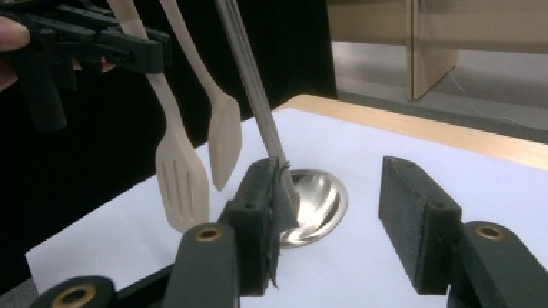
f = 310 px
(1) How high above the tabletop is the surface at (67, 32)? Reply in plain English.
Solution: Measured up from the tabletop, the surface at (67, 32) is at 270 millimetres.
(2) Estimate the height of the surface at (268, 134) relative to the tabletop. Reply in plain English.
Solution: The surface at (268, 134) is 118 millimetres above the tabletop.
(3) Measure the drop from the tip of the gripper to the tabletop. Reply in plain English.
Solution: The fingertips are 219 millimetres off the tabletop.
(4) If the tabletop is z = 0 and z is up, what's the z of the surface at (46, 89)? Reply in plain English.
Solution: Measured up from the tabletop, the surface at (46, 89) is at 231 millimetres.
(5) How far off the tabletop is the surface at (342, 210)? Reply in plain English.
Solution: Relative to the tabletop, the height of the surface at (342, 210) is 0 millimetres.
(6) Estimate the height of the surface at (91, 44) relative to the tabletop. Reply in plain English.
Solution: Relative to the tabletop, the height of the surface at (91, 44) is 260 millimetres.
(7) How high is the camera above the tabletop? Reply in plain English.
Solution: The lens's height over the tabletop is 291 millimetres.
